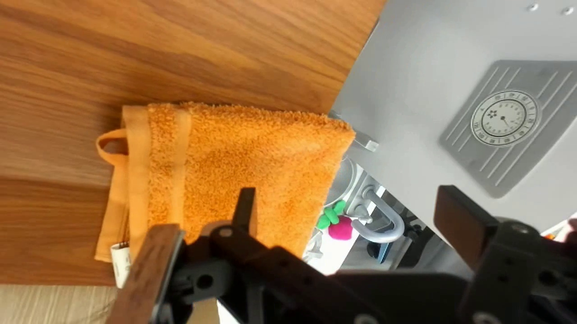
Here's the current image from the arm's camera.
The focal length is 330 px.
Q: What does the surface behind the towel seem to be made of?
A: It seems to be made of wood, or something with a wood-grain finish.
Q: How far is the spot at pixel (x=304, y=27) from me, looking through this camera (m)? Just the number.
A: 0.250
Q: camera to the spot at pixel (x=530, y=232) distance pls
Give it in m. Just the number.
A: 0.114
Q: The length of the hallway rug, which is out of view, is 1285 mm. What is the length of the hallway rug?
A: 1285 mm
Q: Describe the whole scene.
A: A folded orange towel hangs against a wooden surface, with a dark gripper reaching in from the bottom of the view. To the right is a smooth grey panel with a round dial on it. Between them, an open space holds several small items, including pink and green ones.
Q: Find the distance between the spot at pixel (x=3, y=106) and the camera. Give it in m. Just the number.
A: 0.209
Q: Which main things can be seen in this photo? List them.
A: Towel, wooden surface, grey metallic panel, round dial, open drawer, gripper
Q: Range to the white tag seen at (x=120, y=263) (m)? Just the number.
A: 0.279
